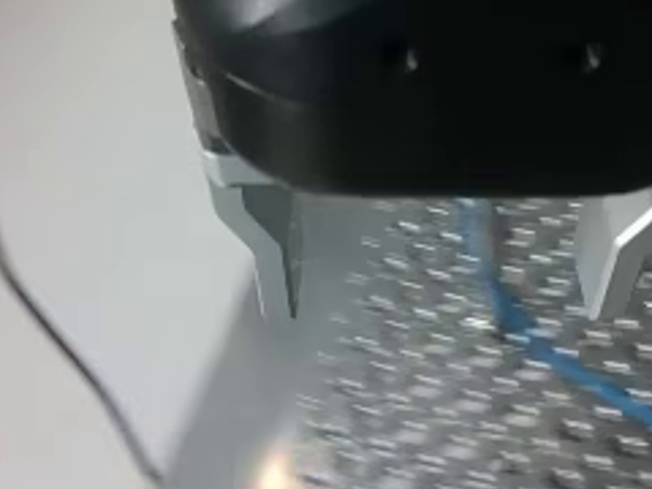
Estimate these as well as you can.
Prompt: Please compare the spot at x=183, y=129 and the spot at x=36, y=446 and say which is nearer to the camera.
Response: The spot at x=36, y=446

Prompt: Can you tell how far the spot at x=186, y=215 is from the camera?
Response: 408 mm

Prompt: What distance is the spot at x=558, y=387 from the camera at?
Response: 324 mm

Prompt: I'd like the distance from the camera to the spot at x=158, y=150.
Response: 432 mm

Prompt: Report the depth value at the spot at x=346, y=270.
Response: 369 mm

